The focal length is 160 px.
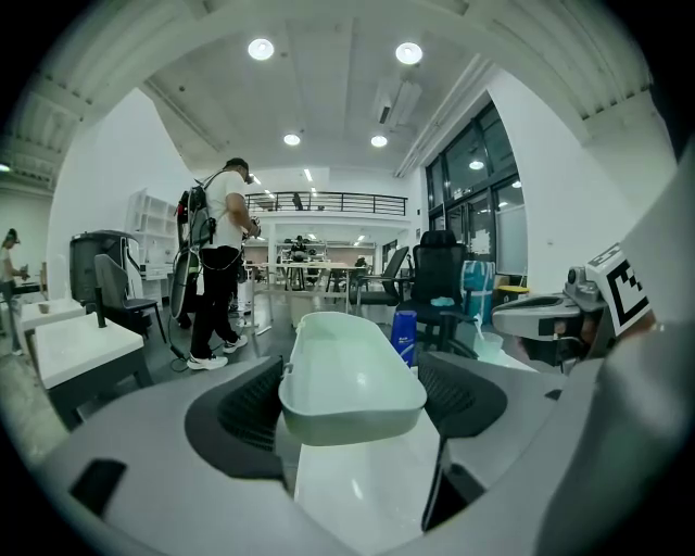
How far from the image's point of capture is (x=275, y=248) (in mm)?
5436

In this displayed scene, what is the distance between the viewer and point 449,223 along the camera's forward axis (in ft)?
13.18

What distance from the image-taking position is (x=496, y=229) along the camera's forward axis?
252.3cm

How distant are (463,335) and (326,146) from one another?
255.63 inches

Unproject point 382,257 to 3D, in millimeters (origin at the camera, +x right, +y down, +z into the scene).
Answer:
(1481, -784, 6948)

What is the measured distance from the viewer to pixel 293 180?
5.98m

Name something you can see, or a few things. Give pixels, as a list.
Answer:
- pale green tray (351, 374)

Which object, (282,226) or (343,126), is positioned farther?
(282,226)

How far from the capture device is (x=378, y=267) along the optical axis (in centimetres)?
698.3

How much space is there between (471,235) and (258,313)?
14.943 feet

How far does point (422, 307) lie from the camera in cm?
123.4

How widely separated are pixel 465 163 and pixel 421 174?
1.83m

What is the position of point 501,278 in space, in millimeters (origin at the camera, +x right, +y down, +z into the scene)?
(2497, 41, 2108)

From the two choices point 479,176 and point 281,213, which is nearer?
point 479,176

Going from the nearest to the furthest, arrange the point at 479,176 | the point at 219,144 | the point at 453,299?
1. the point at 453,299
2. the point at 479,176
3. the point at 219,144

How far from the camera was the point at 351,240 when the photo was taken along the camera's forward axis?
22.247 feet

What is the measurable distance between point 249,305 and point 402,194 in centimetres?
621.0

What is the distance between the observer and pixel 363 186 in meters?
5.74
